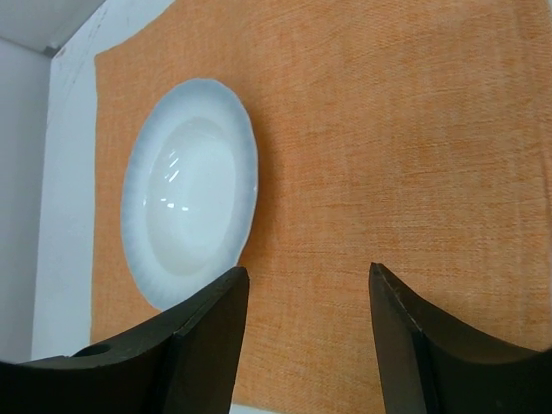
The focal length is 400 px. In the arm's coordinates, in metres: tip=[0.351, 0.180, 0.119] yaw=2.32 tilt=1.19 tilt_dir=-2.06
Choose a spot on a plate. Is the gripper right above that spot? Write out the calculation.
Plate: at (190, 205)
Spot straight below the gripper: (403, 280)
Error right in the picture ≈ -0.186 m
Error up in the picture ≈ 0.070 m
Picture right, in the arm's axes = (cos(yaw), sin(yaw)) = (cos(2.32), sin(2.32)) = (-0.681, 0.732)
Picture up, in the arm's axes = (-sin(yaw), cos(yaw)) = (-0.732, -0.681)
Move = error right * picture right + error up * picture up = -0.186 * (-0.681, 0.732) + 0.070 * (-0.732, -0.681) = (0.075, -0.184) m
Goal = tip + move = (0.351, 0.180) + (0.075, -0.184) = (0.426, -0.004) m
Distance to move = sqrt(0.075^2 + (-0.184)^2) = 0.199 m
Lined up (within 0.02 m)? 0.199 >= 0.02, so no
